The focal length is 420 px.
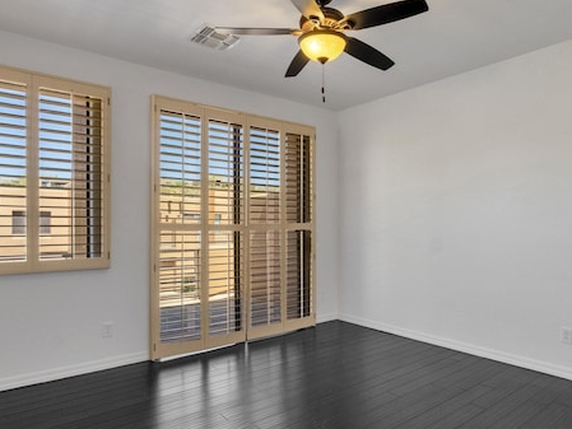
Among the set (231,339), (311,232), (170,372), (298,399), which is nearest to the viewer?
(298,399)

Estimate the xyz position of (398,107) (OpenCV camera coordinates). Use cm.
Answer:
(128, -121, 468)

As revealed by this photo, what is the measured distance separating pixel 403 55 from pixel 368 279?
2588mm

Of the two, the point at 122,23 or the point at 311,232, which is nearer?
the point at 122,23

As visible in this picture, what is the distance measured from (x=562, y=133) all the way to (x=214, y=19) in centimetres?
289

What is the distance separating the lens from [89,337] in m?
3.65

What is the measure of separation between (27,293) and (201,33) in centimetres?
245

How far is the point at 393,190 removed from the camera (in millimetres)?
4745

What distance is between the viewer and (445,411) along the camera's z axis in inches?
107

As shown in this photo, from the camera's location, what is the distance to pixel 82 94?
3.65 meters

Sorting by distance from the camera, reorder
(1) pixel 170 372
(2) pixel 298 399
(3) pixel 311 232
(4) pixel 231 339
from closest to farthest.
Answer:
(2) pixel 298 399 < (1) pixel 170 372 < (4) pixel 231 339 < (3) pixel 311 232

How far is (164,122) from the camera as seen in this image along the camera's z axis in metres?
4.06

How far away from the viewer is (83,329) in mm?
3629

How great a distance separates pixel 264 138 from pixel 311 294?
1.96 m

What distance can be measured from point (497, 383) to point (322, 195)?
2907 millimetres

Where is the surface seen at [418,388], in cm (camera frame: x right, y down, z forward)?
(102, 134, 311)

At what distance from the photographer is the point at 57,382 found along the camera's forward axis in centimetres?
341

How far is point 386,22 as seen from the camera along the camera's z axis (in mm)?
2336

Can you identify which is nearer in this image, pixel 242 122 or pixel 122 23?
pixel 122 23

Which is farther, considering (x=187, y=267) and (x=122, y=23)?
(x=187, y=267)

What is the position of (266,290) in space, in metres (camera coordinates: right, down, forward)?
(-0.20, 0.85, 4.63)

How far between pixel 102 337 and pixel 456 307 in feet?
10.9

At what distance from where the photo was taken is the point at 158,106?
13.2ft
